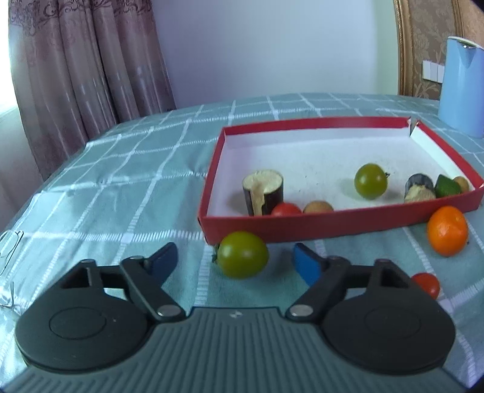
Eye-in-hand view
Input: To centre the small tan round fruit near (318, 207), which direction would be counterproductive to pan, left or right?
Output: left
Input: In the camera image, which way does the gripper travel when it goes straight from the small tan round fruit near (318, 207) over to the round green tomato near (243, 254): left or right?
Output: left
